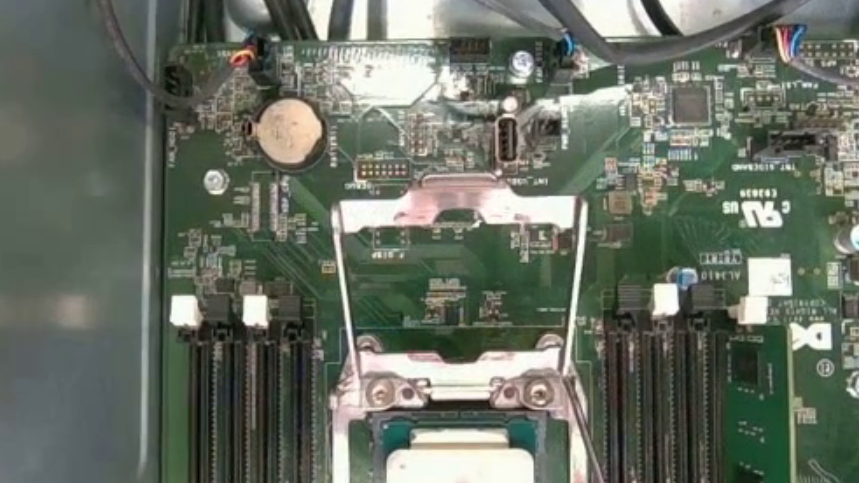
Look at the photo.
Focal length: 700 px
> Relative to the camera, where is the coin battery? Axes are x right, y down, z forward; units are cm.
(-4.3, -4.2, 20.8)
